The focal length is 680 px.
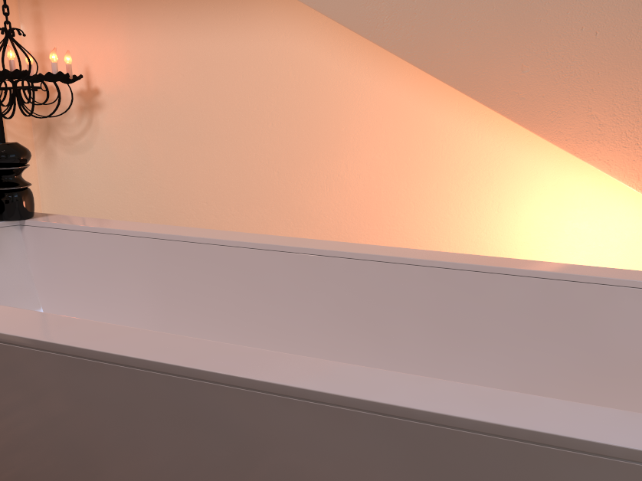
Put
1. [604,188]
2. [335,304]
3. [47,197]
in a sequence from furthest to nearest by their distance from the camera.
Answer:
[47,197], [604,188], [335,304]

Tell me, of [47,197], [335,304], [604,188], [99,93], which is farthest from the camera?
[47,197]

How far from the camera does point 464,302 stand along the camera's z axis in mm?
1441

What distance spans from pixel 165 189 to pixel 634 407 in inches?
105

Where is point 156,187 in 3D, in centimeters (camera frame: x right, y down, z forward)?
(-85, -27, 353)

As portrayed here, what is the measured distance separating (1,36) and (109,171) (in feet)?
2.79

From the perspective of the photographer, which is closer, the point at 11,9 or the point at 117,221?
the point at 117,221

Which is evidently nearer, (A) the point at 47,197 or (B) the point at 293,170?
(B) the point at 293,170

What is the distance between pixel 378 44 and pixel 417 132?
1057 mm

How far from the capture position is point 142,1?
334cm

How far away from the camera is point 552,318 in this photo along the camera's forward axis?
1380 mm

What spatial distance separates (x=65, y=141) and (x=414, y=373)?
2.82 m

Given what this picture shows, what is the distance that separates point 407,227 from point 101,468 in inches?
87.4

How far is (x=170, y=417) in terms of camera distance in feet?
2.99

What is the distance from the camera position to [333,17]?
191 cm

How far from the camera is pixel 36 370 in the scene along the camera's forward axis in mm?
983

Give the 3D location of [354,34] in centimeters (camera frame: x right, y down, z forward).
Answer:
(14, -89, 298)

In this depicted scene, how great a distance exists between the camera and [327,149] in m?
3.12

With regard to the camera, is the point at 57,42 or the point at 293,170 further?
the point at 57,42

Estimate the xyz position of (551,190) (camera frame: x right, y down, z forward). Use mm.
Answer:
(943, -205, 2789)

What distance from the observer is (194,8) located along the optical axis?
324 centimetres

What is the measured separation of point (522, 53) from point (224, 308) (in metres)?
1.02

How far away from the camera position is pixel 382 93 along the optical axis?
9.76ft
